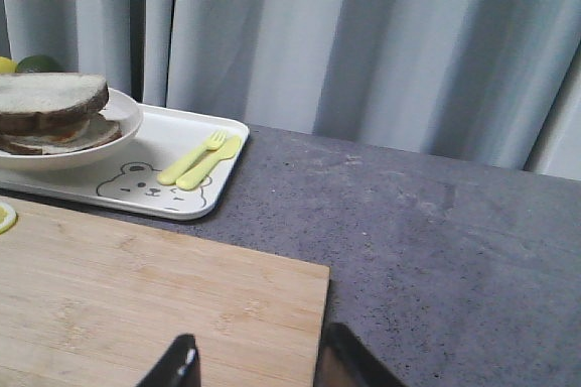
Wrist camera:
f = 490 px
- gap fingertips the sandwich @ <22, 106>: 43.9 centimetres
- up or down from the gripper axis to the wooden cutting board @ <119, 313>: down
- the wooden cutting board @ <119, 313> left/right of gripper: left
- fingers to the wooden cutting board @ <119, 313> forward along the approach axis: 20.9 centimetres
